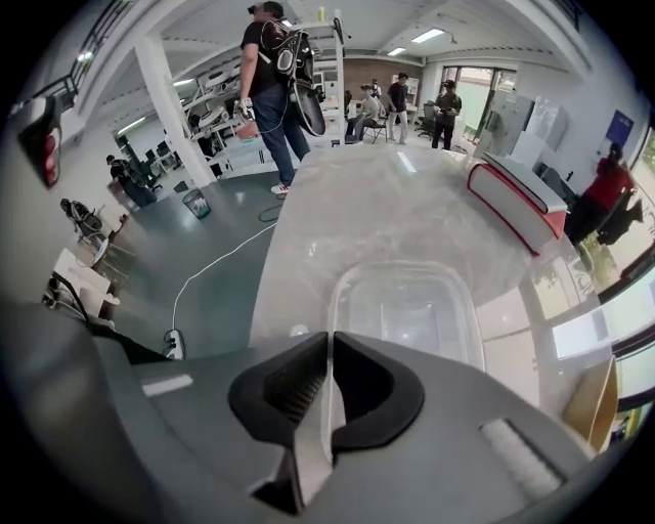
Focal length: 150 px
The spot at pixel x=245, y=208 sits 1.41 m from the camera.
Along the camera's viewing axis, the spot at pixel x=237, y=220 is 1.31 m out.
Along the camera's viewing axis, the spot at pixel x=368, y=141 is 2.96 m out.
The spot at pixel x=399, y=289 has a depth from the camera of 0.12 m.
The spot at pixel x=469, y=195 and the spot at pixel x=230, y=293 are 1.21 m apart.
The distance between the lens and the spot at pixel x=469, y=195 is 0.19 m.
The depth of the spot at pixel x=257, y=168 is 2.21 m.
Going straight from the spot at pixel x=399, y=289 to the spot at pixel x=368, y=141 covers 3.96 m.
